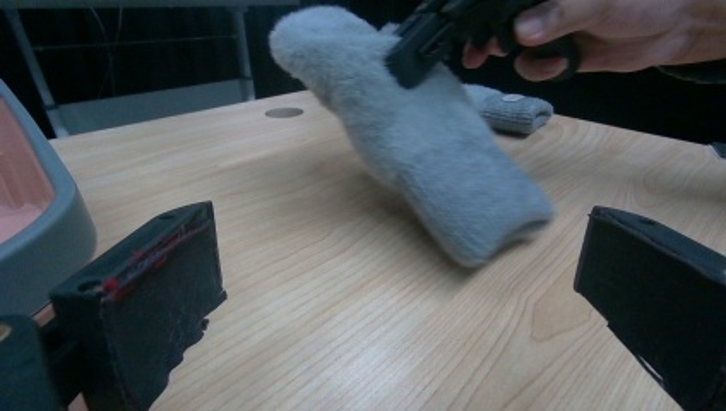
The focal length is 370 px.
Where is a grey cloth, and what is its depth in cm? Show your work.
Pixel: (516, 113)
Opposite edges: (501, 130), (509, 95)
Size in pixels = √((509 − 501)² + (130 − 95)²) = 36 px
Actual size ≈ 4.1 cm
Depth = focal length × actual size ÷ size in pixels = 370 × 4.1 ÷ 36 = 42.1 cm
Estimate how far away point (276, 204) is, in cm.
27.2
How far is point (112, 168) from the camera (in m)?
0.328
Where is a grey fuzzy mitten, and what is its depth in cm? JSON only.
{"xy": [420, 132], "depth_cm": 21.5}
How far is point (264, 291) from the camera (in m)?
0.191
